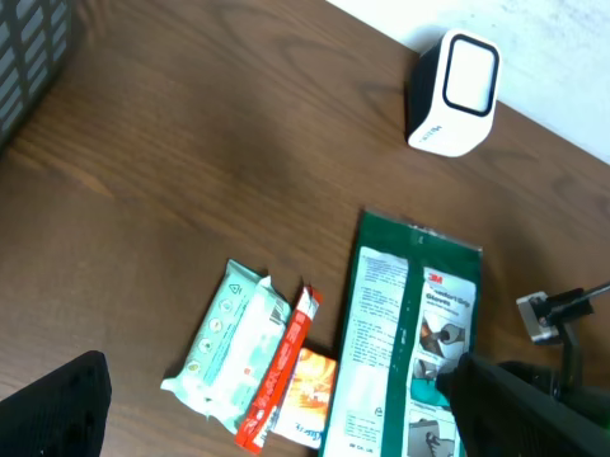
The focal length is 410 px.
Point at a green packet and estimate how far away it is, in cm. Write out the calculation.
Location: (216, 382)
Edge pixels: (197, 411), (270, 278)
Apparent span = √((270 - 197)² + (411 - 278)²) = 152 px
Actual span ≈ 12.9 cm
Depth = focal length · actual span / apparent span = 410 · 12.9 / 152 = 34.8 cm
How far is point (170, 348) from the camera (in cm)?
35.3
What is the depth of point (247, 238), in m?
0.40
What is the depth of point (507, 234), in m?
0.53
